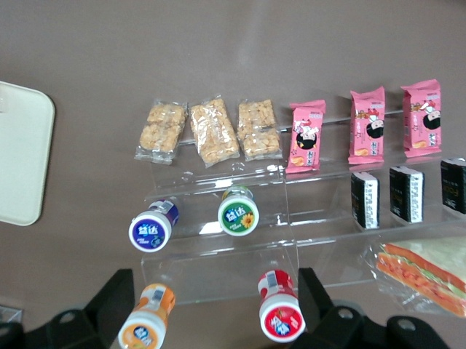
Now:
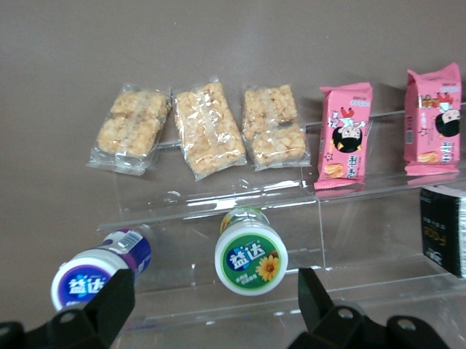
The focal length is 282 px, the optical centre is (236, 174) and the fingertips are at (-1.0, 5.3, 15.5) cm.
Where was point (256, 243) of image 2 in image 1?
[240, 207]
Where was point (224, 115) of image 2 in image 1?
[224, 123]
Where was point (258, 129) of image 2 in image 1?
[248, 132]
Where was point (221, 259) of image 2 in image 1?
[221, 216]
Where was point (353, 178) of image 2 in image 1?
[311, 166]
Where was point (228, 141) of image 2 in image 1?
[227, 141]
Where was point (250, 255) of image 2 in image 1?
[237, 213]
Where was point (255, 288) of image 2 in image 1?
[240, 231]
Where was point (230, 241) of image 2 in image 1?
[226, 205]
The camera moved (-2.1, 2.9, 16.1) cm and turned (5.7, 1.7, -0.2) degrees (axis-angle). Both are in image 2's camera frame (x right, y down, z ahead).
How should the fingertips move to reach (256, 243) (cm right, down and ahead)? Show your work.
Same point in image 1: (240, 207)
Lens distortion: small
With the camera's turn undone = (240, 207) rotated by (-5.7, -1.7, 0.2) degrees = (231, 236)
Parallax in x = 231 − 256 = -25 px
Pixels from centre = 231 − 236 = -5 px
Depth = (focal length × move right − pixels from centre × move ahead) ÷ parallax = (282 × (-2.1) − (-5) × 16.1) ÷ (-25) = (-592.2 − (-80.5)) ÷ (-25) = -511.7 ÷ (-25) = 20.5 cm
Right of the camera = (x − centre x) × depth ÷ focal length = (256 − 236) × 20.5 ÷ 282 = 1.5 cm
Down from the camera = (y − centre y) × depth ÷ focal length = (243 − 174) × 20.5 ÷ 282 = 5.0 cm
Offset = (right, down, depth) − fingertips = (1.5, 5.0, 20.5) − (-1.0, 5.3, 15.5) = (2.5, -0.3, 5.0) cm
Between the fingers? no
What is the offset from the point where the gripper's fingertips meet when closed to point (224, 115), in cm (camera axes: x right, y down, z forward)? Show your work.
Same point in image 1: (224, 123)
Lens distortion: small
With the camera's turn undone = (224, 123) rotated by (-5.7, -1.7, 0.2) degrees = (216, 151)
Parallax in y = 151 − 115 = 36 px
Pixels from centre = 151 − 174 = -23 px
Depth = (focal length × move down − pixels from centre × move ahead) ÷ parallax = (282 × 2.9 − (-23) × 16.1) ÷ 36 = (817.8 − (-370.3)) ÷ 36 = 1188.1 ÷ 36 = 33.0 cm
Right of the camera = (x − centre x) × depth ÷ focal length = (224 − 236) × 33.0 ÷ 282 = -1.4 cm
Down from the camera = (y − centre y) × depth ÷ focal length = (115 − 174) × 33.0 ÷ 282 = -6.9 cm
Offset = (right, down, depth) − fingertips = (-1.4, -6.9, 33.0) − (-1.0, 5.3, 15.5) = (-0.4, -12.2, 17.5) cm
Between the fingers? no
